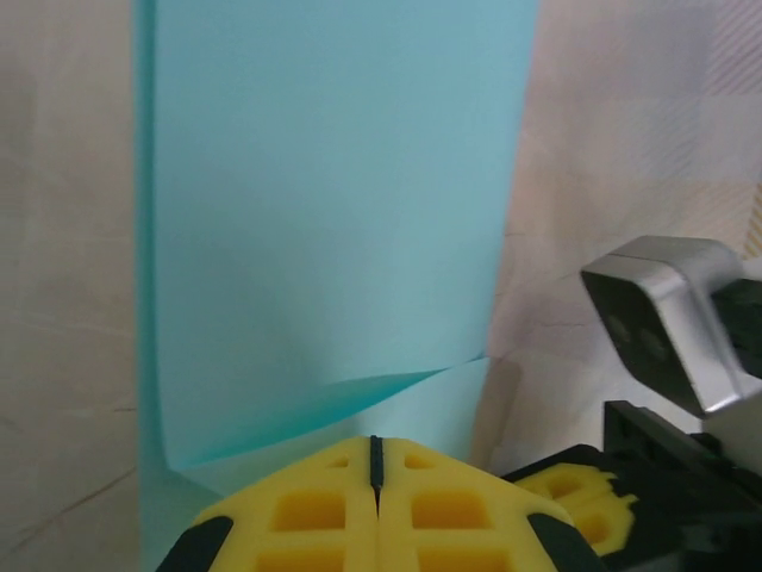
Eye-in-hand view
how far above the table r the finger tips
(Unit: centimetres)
The drop is 1.5 cm.
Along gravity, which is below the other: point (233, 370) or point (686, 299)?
It's point (233, 370).
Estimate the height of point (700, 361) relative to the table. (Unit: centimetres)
Its height is 5.2 cm.
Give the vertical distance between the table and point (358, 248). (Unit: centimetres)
Its height is 0.0 cm.
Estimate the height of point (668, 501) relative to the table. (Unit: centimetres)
It's 5.2 cm up.
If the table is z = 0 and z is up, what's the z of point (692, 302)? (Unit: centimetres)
Its height is 4.8 cm.
